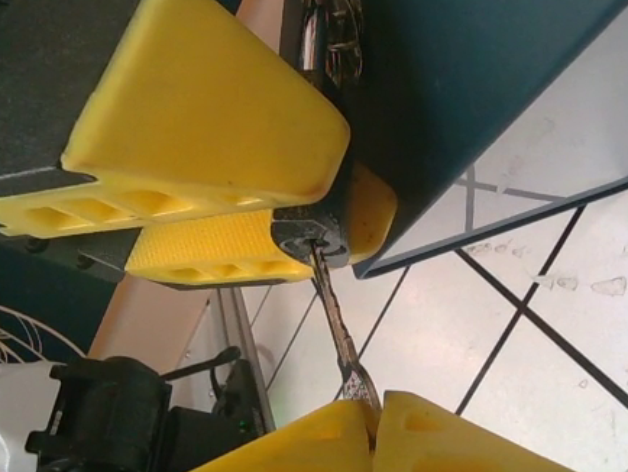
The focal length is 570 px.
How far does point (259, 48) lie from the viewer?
0.282 feet

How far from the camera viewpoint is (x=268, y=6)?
617 millimetres

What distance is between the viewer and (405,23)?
0.10 m

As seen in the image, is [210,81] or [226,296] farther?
[226,296]

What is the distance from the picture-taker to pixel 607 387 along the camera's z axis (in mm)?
198

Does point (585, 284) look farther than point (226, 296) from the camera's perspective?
No

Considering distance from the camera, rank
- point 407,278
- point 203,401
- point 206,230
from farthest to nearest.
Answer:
point 203,401, point 407,278, point 206,230

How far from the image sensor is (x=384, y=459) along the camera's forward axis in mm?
70

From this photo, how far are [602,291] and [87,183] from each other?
0.635 ft

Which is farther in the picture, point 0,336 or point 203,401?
point 0,336

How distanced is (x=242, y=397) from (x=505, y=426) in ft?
0.99

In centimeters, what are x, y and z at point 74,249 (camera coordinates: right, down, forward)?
(-6.0, 0.3, 14.8)

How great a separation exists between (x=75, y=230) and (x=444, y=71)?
74 millimetres

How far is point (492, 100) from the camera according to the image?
0.08m

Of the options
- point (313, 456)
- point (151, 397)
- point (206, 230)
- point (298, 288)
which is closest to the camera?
point (313, 456)

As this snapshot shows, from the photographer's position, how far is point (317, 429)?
0.08m

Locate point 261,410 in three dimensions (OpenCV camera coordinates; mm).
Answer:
(-42, 141, 472)

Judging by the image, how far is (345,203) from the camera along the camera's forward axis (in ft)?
0.33

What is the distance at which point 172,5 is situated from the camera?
0.08m

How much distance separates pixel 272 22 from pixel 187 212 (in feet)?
1.89

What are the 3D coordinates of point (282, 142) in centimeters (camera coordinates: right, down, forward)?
(-0.5, -1.4, 8.7)
